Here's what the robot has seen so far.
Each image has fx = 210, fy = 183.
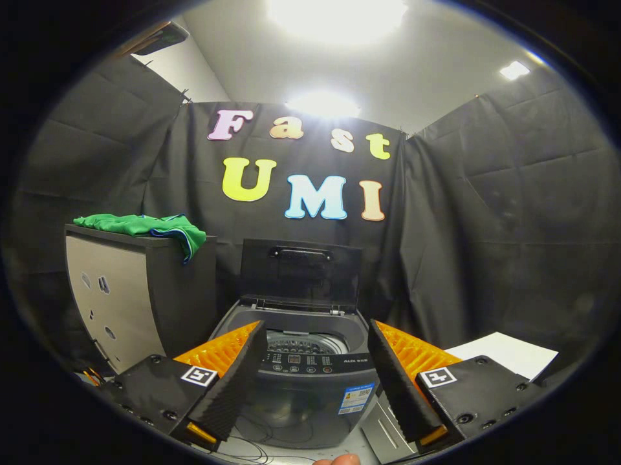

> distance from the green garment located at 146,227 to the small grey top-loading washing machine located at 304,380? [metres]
That's roughly 0.362 m.
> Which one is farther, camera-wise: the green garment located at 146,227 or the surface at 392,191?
the surface at 392,191
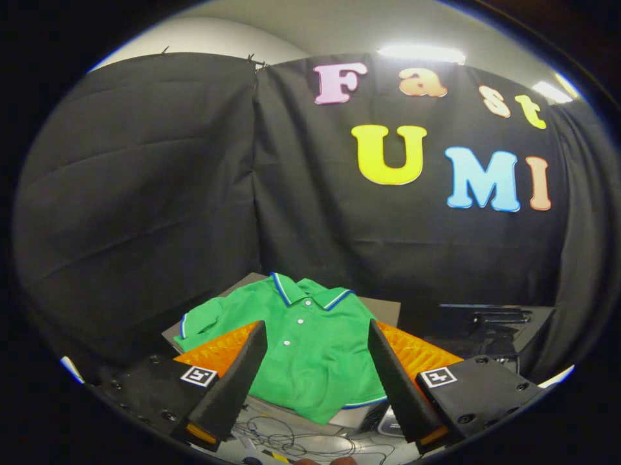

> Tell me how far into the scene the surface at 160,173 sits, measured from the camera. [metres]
Somewhere near 0.616 m.
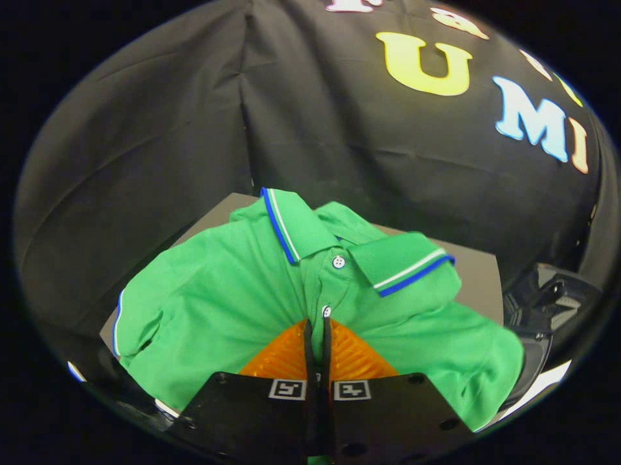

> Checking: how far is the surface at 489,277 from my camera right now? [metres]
0.168 m, roughly.
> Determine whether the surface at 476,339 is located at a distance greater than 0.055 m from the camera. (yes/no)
Yes
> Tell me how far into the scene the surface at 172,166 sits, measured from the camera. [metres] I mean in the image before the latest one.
Looks like 0.654 m.
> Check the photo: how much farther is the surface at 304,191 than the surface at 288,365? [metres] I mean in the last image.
The surface at 304,191 is 0.745 m farther back.
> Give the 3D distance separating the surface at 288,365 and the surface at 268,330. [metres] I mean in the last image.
0.060 m
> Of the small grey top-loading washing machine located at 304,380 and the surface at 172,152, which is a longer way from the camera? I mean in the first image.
The surface at 172,152 is more distant.
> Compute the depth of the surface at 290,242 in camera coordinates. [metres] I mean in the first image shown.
The surface at 290,242 sits about 0.597 m away.
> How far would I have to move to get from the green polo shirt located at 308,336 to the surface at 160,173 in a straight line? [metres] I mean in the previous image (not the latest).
Best guess: 0.782 m.
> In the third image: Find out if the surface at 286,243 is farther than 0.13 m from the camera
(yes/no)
Yes
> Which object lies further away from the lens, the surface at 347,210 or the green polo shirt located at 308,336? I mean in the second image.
The surface at 347,210 lies farther out.
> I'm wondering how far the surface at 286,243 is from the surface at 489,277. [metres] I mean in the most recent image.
Straight line: 0.223 m.
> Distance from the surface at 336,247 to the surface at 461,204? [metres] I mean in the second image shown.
About 0.616 m, straight-line.
